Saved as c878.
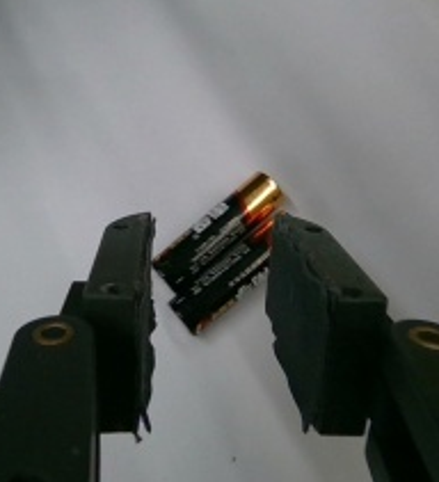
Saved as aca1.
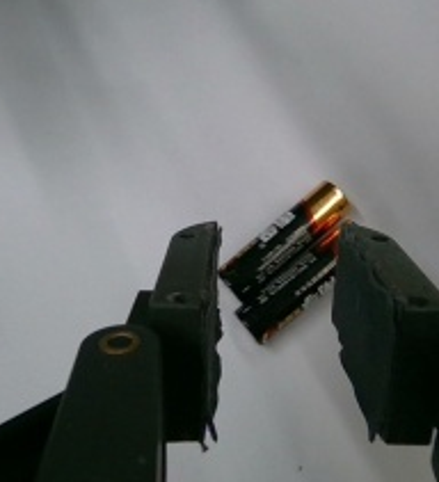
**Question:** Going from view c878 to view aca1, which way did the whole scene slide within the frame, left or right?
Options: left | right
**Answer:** right

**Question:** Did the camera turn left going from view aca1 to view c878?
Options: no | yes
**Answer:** no

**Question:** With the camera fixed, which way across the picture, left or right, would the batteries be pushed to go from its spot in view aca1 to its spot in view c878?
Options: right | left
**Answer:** left

